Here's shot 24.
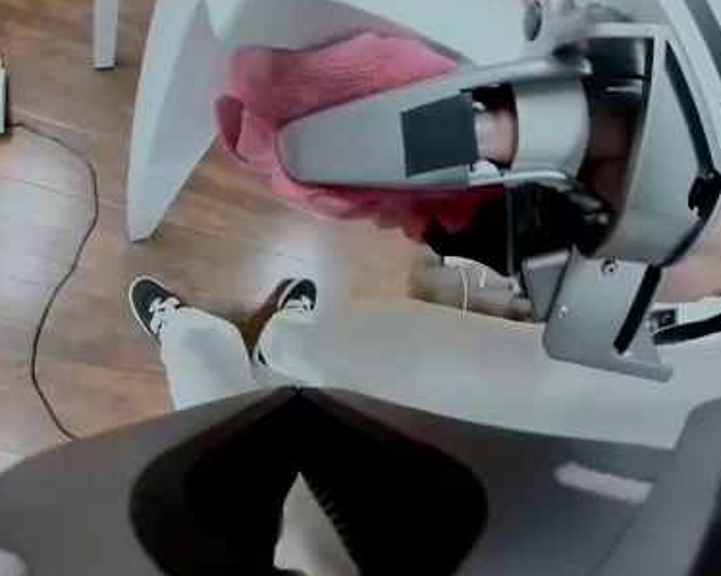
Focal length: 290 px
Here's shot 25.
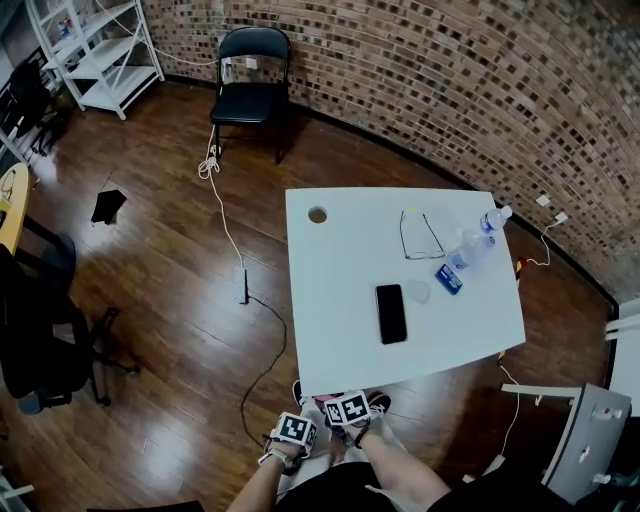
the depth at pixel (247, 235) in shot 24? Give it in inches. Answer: roughly 31.0 inches
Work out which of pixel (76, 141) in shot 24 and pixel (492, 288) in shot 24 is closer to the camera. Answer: pixel (76, 141) in shot 24
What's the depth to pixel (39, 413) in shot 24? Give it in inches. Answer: roughly 15.6 inches
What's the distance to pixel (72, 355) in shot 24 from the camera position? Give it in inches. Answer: roughly 18.1 inches
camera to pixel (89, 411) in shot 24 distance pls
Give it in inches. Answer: roughly 19.2 inches
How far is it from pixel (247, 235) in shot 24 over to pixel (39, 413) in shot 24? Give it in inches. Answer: roughly 28.3 inches
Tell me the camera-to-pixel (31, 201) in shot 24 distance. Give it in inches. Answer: roughly 14.5 inches
